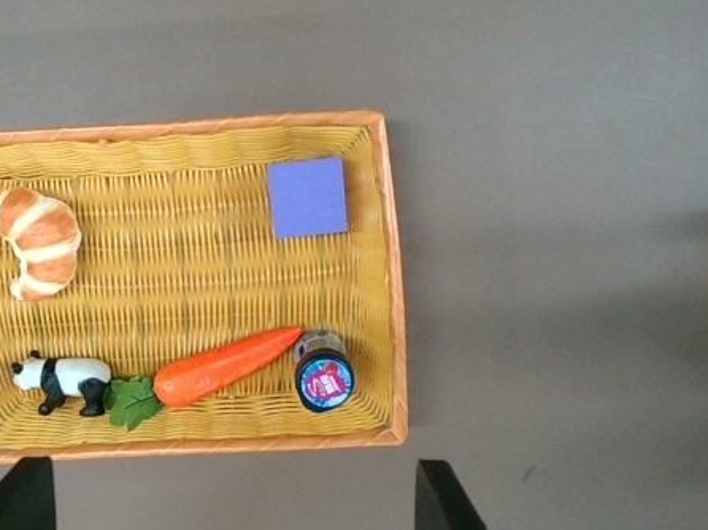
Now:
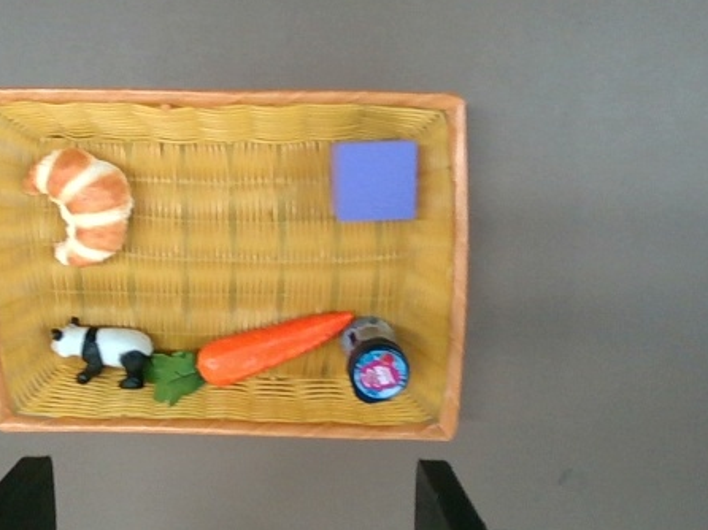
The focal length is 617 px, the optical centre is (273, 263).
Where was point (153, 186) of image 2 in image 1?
[101, 218]
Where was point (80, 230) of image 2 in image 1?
[31, 265]
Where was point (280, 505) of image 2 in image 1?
[249, 523]
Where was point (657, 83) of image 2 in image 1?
[573, 86]
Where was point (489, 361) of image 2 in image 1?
[441, 364]
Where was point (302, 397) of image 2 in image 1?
[259, 413]
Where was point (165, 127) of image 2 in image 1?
[108, 161]
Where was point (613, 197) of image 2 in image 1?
[544, 197]
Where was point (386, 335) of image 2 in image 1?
[333, 346]
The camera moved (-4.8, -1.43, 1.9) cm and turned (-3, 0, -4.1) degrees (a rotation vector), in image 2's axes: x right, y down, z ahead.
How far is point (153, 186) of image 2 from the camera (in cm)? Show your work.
In image 1: (101, 218)
Lens distortion: small
Without the rotation = (101, 218) rotated by (3, 0, 4.1) degrees = (105, 173)
Shift in x = 105 - 153 = -48 px
Pixels from centre = 105 - 273 = -168 px
Depth = (focal length · move right - pixels from centre · move ahead) / shift = (617 · (-4.8) - (-168) · 1.9) / (-48) = (-2961.6 - (-319.2)) / (-48) = -2642.4 / (-48) = 55.1 cm
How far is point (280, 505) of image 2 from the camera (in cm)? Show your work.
In image 1: (249, 523)
Lens distortion: small
Without the rotation = (249, 523) rotated by (3, 0, 4.1) degrees = (232, 483)
Shift in x = 232 - 280 = -48 px
Pixels from centre = 232 - 273 = -41 px
Depth = (focal length · move right - pixels from centre · move ahead) / shift = (617 · (-4.8) - (-41) · 1.9) / (-48) = (-2961.6 - (-77.9)) / (-48) = -2883.7 / (-48) = 60.1 cm
